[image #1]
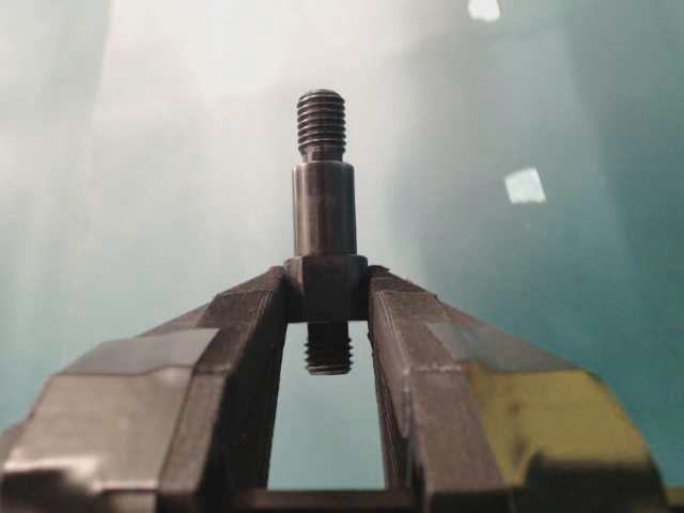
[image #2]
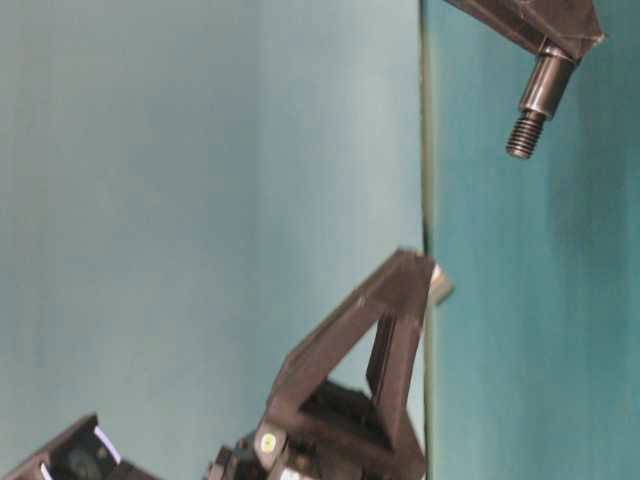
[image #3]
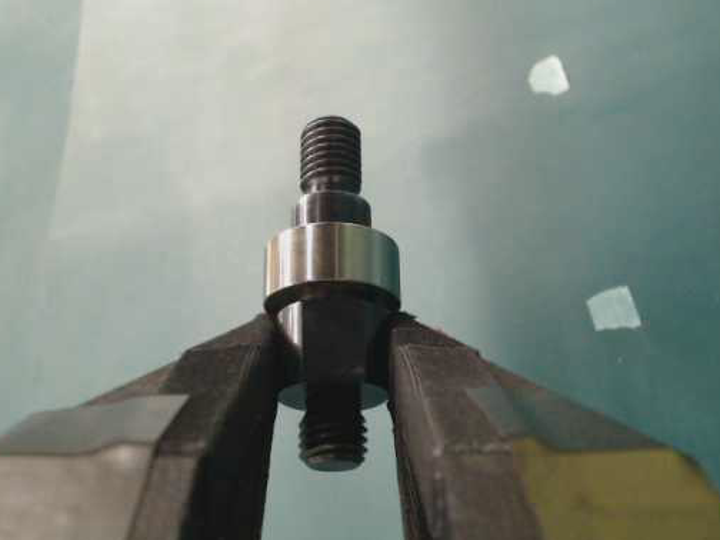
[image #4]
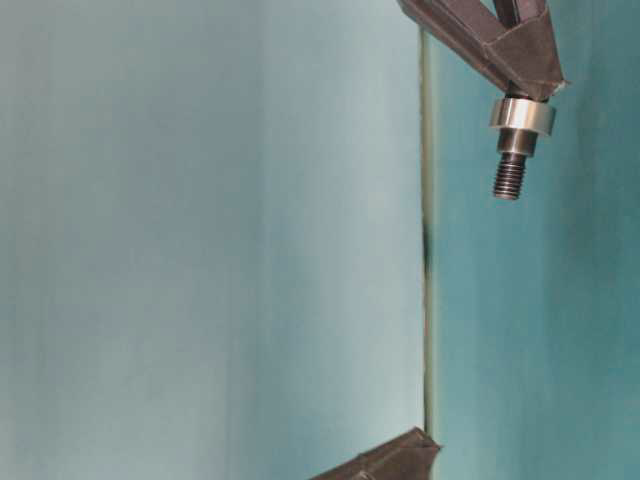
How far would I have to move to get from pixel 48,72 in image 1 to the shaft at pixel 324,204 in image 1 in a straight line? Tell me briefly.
They're about 201 millimetres apart.
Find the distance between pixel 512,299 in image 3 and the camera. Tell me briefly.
219 millimetres, roughly.
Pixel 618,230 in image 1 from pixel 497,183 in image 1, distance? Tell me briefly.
I get 37 millimetres.
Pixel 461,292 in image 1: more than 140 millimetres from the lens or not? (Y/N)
Y
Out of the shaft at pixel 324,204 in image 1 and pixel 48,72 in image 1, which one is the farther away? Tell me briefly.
Pixel 48,72 in image 1, by depth.
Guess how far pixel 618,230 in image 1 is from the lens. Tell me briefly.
Maybe 191 millimetres.
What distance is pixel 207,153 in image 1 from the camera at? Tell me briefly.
I'd say 254 millimetres.
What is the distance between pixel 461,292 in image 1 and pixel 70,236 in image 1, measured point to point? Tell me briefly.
Straight line: 162 millimetres.
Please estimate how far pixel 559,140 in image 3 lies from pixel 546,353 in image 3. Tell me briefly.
Roughly 57 millimetres.
